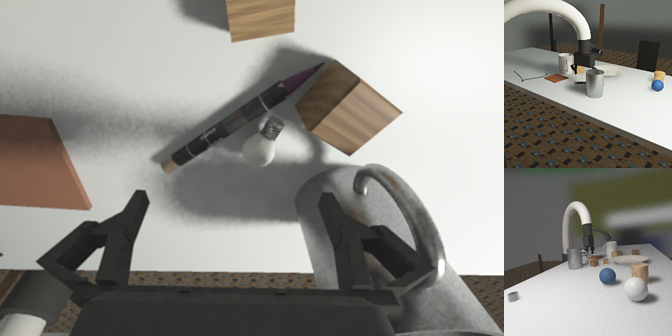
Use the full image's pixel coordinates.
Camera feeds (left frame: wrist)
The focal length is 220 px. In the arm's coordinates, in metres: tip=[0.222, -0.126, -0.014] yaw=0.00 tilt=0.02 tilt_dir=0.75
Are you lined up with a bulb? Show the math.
Bulb: at (262, 144)
Where the gripper would land: (232, 148)
Error right in the picture: about 0.020 m
Error up in the picture: about 0.017 m
Picture right, in the arm's axes = (cos(yaw), sin(yaw)) = (cos(0.00), sin(0.00)) = (1.000, 0.000)
Picture up, in the arm's axes = (-sin(yaw), cos(yaw)) = (0.000, 1.000)
Move = error right * picture right + error up * picture up = 0.020 * (1.000, 0.000) + 0.017 * (0.000, 1.000) = (0.020, 0.017) m
Target = tip + move = (0.222, -0.126) + (0.020, 0.017) = (0.242, -0.109) m
Length of the move = sqrt(0.020^2 + 0.017^2) = 0.026 m
Lined up (within 0.02 m)? 0.026 >= 0.02, so no
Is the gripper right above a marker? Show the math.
Marker: at (237, 120)
Where the gripper would land: (232, 148)
Error right in the picture: about 0.004 m
Error up in the picture: about 0.031 m
Picture right, in the arm's axes = (cos(yaw), sin(yaw)) = (cos(0.00), sin(0.00)) = (1.000, 0.000)
Picture up, in the arm's axes = (-sin(yaw), cos(yaw)) = (0.000, 1.000)
Move = error right * picture right + error up * picture up = 0.004 * (1.000, 0.000) + 0.031 * (0.000, 1.000) = (0.004, 0.031) m
Target = tip + move = (0.222, -0.126) + (0.004, 0.031) = (0.226, -0.095) m
Length of the move = sqrt(0.004^2 + 0.031^2) = 0.031 m
Lined up (within 0.02 m)? 0.031 >= 0.02, so no
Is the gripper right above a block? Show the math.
Block: at (344, 109)
Where the gripper would land: (232, 148)
Error right in the picture: about 0.057 m
Error up in the picture: about 0.049 m
Picture right, in the arm's axes = (cos(yaw), sin(yaw)) = (cos(0.00), sin(0.00)) = (1.000, 0.000)
Picture up, in the arm's axes = (-sin(yaw), cos(yaw)) = (0.000, 1.000)
Move = error right * picture right + error up * picture up = 0.057 * (1.000, 0.000) + 0.049 * (0.000, 1.000) = (0.057, 0.049) m
Target = tip + move = (0.222, -0.126) + (0.057, 0.049) = (0.279, -0.077) m
Length of the move = sqrt(0.057^2 + 0.049^2) = 0.075 m
Lined up (within 0.02 m)? 0.075 >= 0.02, so no
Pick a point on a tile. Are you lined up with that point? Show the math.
Tile: at (15, 161)
Where the gripper would land: (232, 148)
Error right in the picture: about -0.170 m
Error up in the picture: about -0.010 m
Picture right, in the arm's axes = (cos(yaw), sin(yaw)) = (cos(0.00), sin(0.00)) = (1.000, 0.000)
Picture up, in the arm's axes = (-sin(yaw), cos(yaw)) = (0.000, 1.000)
Move = error right * picture right + error up * picture up = -0.170 * (1.000, 0.000) + (-0.010) * (0.000, 1.000) = (-0.170, -0.010) m
Target = tip + move = (0.222, -0.126) + (-0.170, -0.010) = (0.052, -0.136) m
Length of the move = sqrt((-0.170)^2 + (-0.010)^2) = 0.170 m
Lined up (within 0.02 m)? 0.170 >= 0.02, so no
